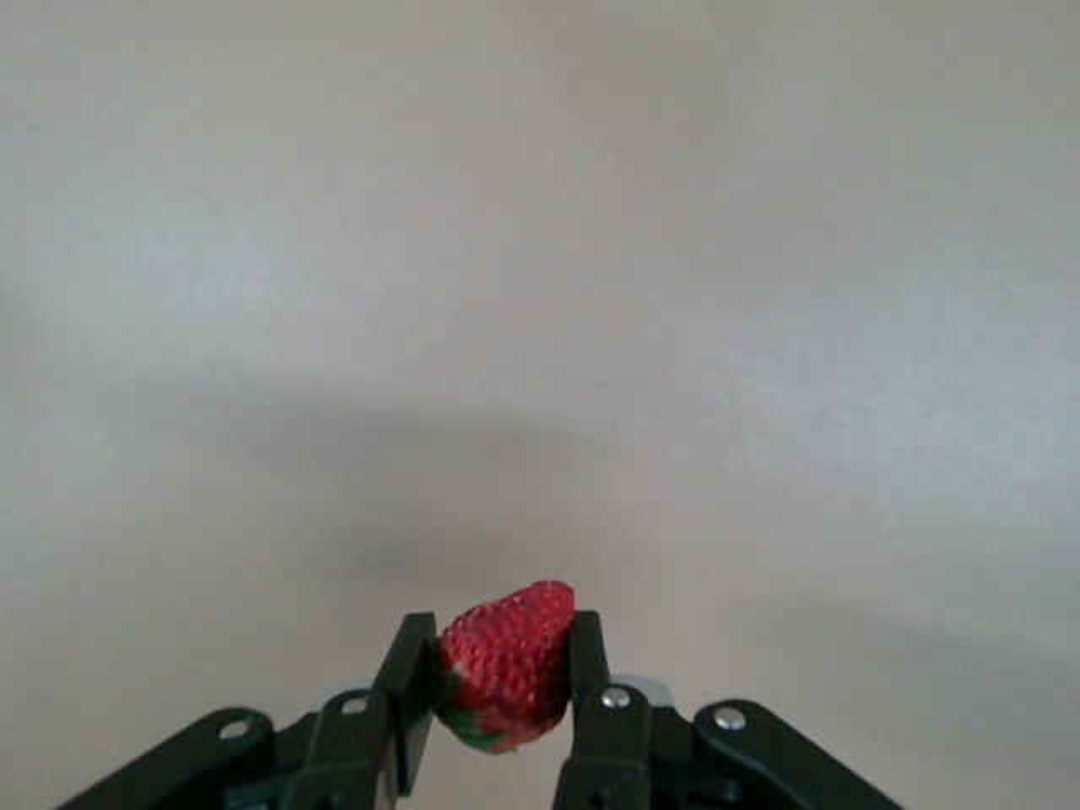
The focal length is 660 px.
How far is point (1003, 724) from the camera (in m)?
0.294
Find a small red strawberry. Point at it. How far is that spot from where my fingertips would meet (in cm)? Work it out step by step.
Where the fingertips would meet: pixel (501, 645), depth ≈ 16.4 cm
Small red strawberry: pixel (503, 665), depth ≈ 13.3 cm
Ahead = object depth - fingertip depth = 13.3 - 16.4 = -3.1 cm
Right of the fingertips ≈ 0.2 cm
Down from the fingertips ≈ -0.7 cm
Straight-line distance = sqrt(ahead^2 + right^2 + down^2) = sqrt((-3.1)^2 + 0.2^2 + (-0.7)^2) = 3.2 cm
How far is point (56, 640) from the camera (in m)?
0.359
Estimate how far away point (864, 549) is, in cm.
30.3
